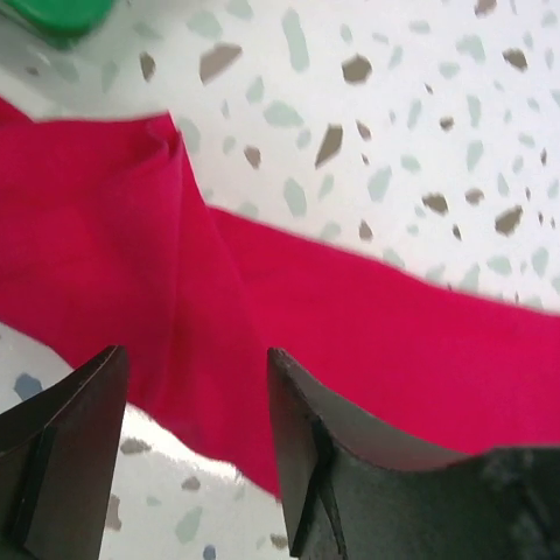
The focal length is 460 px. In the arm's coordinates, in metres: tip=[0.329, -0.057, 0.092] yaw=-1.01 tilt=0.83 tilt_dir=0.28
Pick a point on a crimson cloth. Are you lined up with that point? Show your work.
Crimson cloth: at (75, 228)
Where the gripper would land if it went straight down: (160, 328)
Offset right in the image ≈ -0.037 m
Offset up in the image ≈ 0.044 m
Image right, in the arm's axes = (cos(yaw), sin(yaw)) = (cos(-1.01), sin(-1.01)) = (0.532, -0.847)
Image up, in the arm's axes = (-sin(yaw), cos(yaw)) = (0.847, 0.532)
Move = offset right × image right + offset up × image up = -0.037 × (0.532, -0.847) + 0.044 × (0.847, 0.532) = (0.018, 0.055) m
Goal = tip + move = (0.329, -0.057) + (0.018, 0.055) = (0.347, -0.002) m
Distance to move = √(0.018² + 0.055²) = 0.058 m
Lined up (within 0.02 m)? 0.058 ≥ 0.02, so no
